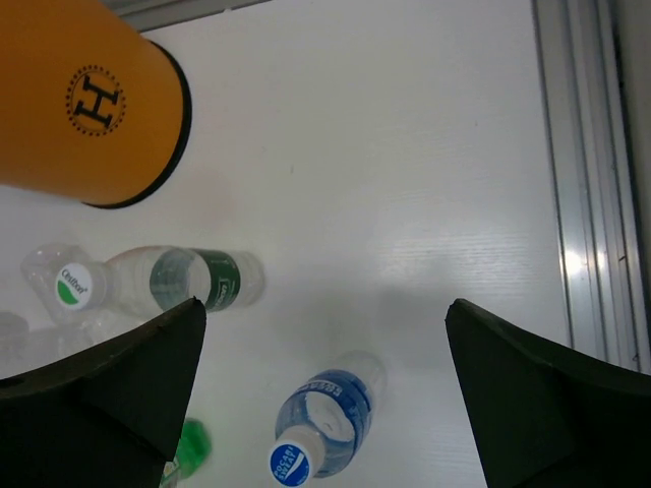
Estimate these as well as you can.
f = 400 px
Input: If the blue-capped bottle at (323, 421) were pushed toward the right edge of the photo, would it get horizontally farther from the green bottle at (193, 449)?
1: no 2: yes
Output: 2
Input: If the robot shifts sideways to the camera's right, does it go toward or away from the green bottle at (193, 449)?
1: toward 2: away from
Output: 2
